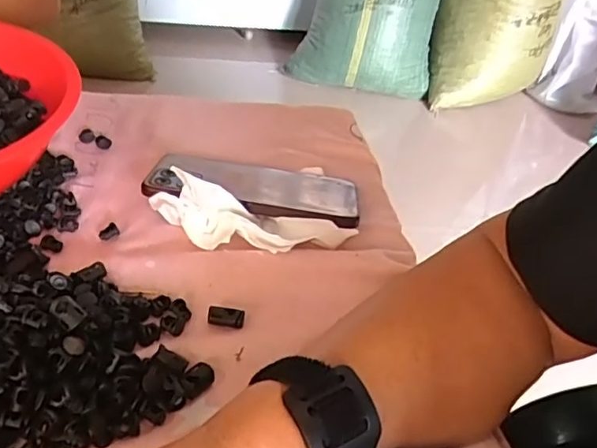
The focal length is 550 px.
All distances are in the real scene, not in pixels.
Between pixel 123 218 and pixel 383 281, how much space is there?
0.19 metres

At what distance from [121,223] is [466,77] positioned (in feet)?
4.82

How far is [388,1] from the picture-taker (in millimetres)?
1557

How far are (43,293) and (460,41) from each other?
60.97 inches

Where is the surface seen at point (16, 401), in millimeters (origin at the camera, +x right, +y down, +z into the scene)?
(-138, 87, 261)

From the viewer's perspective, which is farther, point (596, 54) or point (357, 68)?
point (596, 54)

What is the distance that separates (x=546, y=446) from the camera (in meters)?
0.35

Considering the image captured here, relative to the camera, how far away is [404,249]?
1.371 feet

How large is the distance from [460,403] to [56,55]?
0.38m

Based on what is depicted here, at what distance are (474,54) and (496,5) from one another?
0.14m

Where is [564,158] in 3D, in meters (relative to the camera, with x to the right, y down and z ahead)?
(0.966, -0.241, 2.106)

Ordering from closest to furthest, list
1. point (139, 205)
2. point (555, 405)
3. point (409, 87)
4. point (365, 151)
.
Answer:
point (555, 405) → point (139, 205) → point (365, 151) → point (409, 87)

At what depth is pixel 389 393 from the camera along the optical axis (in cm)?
26.4

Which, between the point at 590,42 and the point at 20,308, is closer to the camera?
the point at 20,308

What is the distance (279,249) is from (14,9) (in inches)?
19.63

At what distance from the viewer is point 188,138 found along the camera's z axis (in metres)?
0.50

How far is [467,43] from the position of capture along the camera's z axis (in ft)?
5.27

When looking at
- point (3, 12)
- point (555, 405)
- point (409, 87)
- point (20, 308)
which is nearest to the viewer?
point (20, 308)

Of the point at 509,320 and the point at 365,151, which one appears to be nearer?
the point at 509,320

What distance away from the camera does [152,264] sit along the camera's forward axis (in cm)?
35.6

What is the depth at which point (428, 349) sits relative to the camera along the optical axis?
27.4 cm

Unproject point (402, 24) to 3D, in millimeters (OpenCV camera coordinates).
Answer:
(291, -563, 1580)

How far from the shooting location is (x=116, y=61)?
1.58 metres
